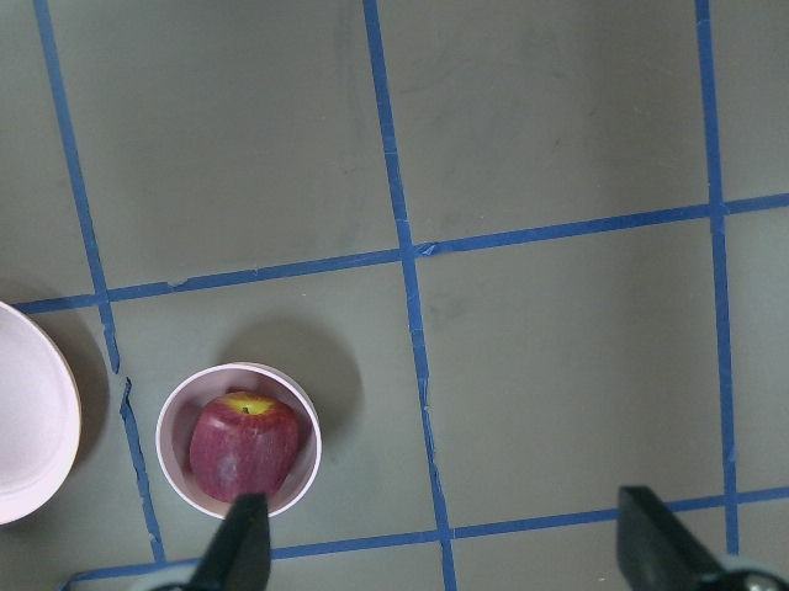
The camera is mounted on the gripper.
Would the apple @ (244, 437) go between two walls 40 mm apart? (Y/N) N
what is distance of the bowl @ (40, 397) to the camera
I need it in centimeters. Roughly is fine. 46 cm
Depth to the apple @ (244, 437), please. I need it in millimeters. 405 mm
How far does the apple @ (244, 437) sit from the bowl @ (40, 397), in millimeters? 191 mm
